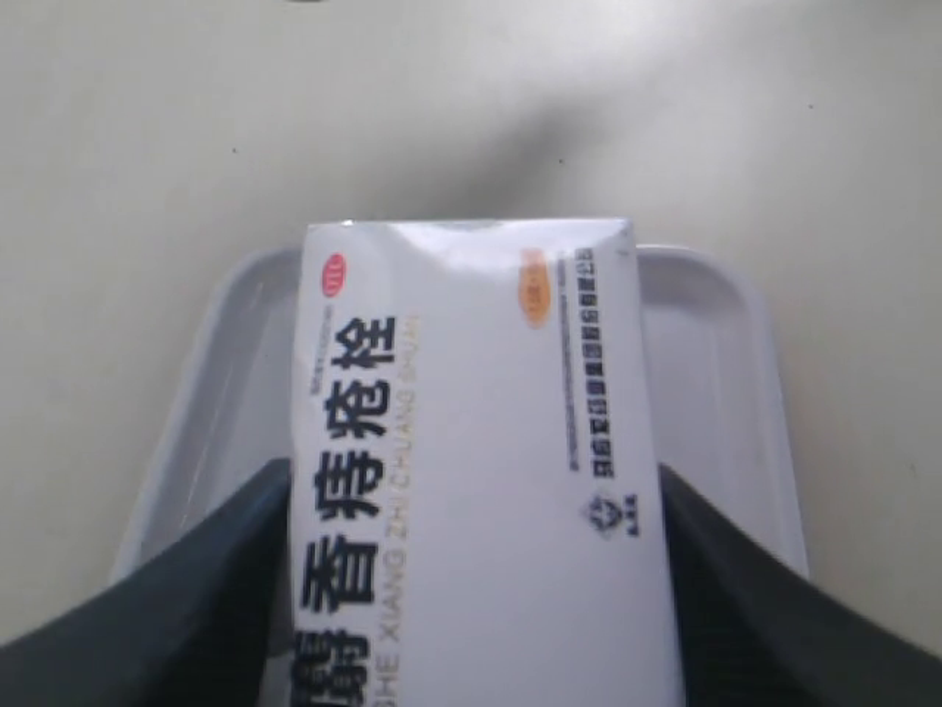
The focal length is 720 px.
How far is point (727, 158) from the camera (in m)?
0.29
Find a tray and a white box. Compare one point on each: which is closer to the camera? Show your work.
Tray: at (721, 433), depth ≈ 22.7 cm
White box: at (479, 553), depth ≈ 8.8 cm
Comparison: 8.8 < 22.7
Closer to the camera: white box
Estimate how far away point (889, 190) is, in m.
0.27
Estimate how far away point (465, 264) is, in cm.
10.8
